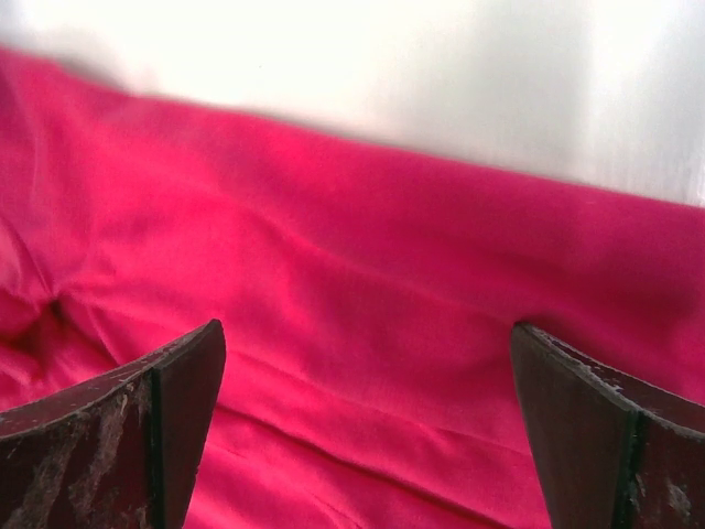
[request] depth from camera for the surface at <431, 317>
Report lengths in centimeters. Just the number.
[reply] 15.9
[request] Compute the depth of the surface at <584, 257> in camera coordinates. Report lengths in centimeters. Just the number.
[reply] 13.3
[request] Estimate how far from the lens the surface at <360, 191> is. Report lengths in centimeters. Just the number.
[reply] 16.3
[request] is the surface at <250, 193> further away than 10 centimeters from cam
True or false?
[reply] true
[request] Find the distance between the surface at <313, 30> and the camera. Report lengths in centimeters. Just the number.
[reply] 16.7
[request] Tell me how far into the scene the surface at <370, 345> sits, measured from the camera. Report lengths in centimeters. Just the number.
[reply] 17.1
